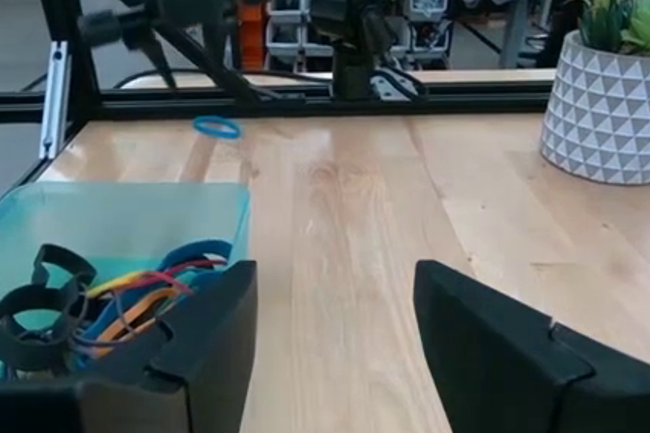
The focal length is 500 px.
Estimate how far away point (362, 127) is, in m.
0.62
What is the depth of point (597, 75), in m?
0.45
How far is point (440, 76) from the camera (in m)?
0.75
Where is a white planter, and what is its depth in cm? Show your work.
Position in the image: (627, 99)
Edges: (617, 183), (638, 56)
Size in pixels = sqrt((638 - 617)^2 + (183 - 56)^2) = 129 px
Real size ≈ 12.1 cm
Distance from the camera = focal length * real size / size in pixels = 500 * 12.1 / 129 = 46.9 cm
